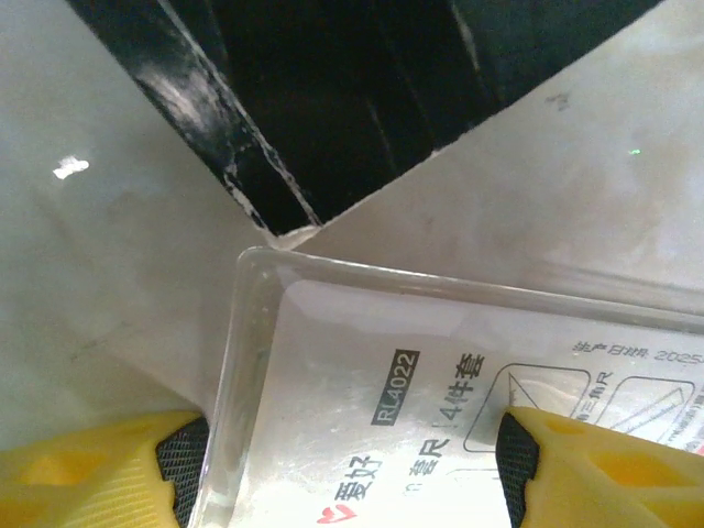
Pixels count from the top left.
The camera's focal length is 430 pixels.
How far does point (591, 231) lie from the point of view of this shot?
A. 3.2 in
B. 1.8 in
A. 3.2 in
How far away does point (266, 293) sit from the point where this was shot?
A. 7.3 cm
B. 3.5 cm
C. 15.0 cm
A. 7.3 cm
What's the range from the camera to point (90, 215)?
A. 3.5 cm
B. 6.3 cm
B. 6.3 cm
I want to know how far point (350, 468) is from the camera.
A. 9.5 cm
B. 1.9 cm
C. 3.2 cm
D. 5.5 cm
A. 9.5 cm
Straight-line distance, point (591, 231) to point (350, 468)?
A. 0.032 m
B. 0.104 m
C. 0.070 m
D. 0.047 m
C. 0.070 m
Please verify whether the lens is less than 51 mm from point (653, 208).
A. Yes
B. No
B. No
